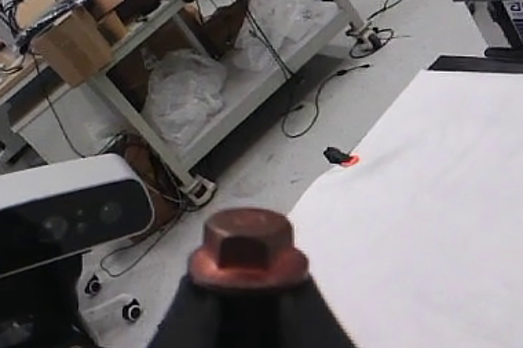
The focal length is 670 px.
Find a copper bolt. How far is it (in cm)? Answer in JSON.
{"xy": [249, 253], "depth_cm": 10.7}
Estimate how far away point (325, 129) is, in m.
2.582
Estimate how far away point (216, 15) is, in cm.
324.1
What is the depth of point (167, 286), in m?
2.362
